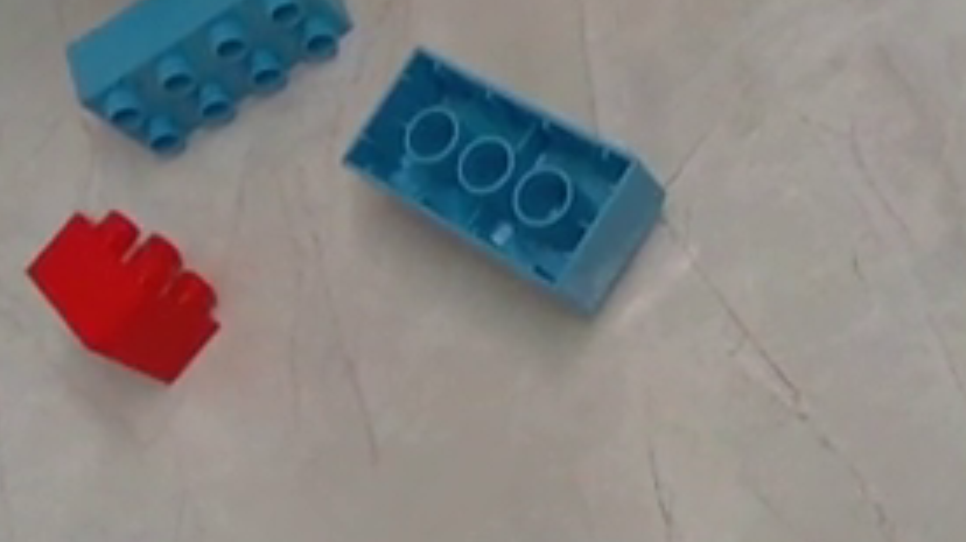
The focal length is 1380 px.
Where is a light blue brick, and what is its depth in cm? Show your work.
Pixel: (526, 187)
Edges: (470, 240), (545, 114)
Apparent size = sqrt((545 - 470)**2 + (240 - 114)**2) = 147 px
True size ~ 3.1 cm
Distance = focal length * true size / apparent size = 1380 * 3.1 / 147 = 29.1 cm
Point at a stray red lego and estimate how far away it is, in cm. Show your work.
Pixel: (138, 309)
Edges: (63, 231), (192, 360)
Apparent size = sqrt((192 - 63)**2 + (360 - 231)**2) = 182 px
True size ~ 4.2 cm
Distance = focal length * true size / apparent size = 1380 * 4.2 / 182 = 31.8 cm
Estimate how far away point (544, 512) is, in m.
0.28
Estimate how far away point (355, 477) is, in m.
0.30
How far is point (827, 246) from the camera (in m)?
0.28
